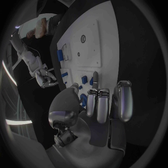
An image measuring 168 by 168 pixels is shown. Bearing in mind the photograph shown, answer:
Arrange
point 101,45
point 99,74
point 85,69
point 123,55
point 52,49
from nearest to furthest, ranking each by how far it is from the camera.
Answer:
1. point 123,55
2. point 101,45
3. point 99,74
4. point 85,69
5. point 52,49

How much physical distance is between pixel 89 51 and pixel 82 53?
0.097 feet

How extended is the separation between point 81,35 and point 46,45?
1427 mm

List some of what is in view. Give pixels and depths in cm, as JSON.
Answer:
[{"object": "pegs", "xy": [84, 80], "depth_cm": 17.4}]

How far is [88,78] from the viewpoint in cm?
17.6

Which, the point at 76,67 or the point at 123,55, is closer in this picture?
the point at 123,55

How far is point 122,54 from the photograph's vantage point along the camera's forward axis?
0.083 m

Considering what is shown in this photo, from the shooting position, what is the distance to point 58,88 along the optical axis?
45.86 inches

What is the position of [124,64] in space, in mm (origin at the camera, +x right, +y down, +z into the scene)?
(101, -40, 89)

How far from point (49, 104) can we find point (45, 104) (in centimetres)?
11.0

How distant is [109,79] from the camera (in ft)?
0.427

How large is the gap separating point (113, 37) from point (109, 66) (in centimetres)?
6.2

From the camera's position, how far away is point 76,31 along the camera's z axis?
13.5 centimetres

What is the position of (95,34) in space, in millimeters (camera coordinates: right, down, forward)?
(30, -108, 100)

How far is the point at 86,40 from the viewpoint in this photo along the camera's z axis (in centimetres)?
12.2

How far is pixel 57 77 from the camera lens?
1.767ft

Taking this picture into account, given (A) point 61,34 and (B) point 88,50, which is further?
(A) point 61,34

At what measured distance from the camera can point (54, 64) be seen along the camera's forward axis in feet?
1.637
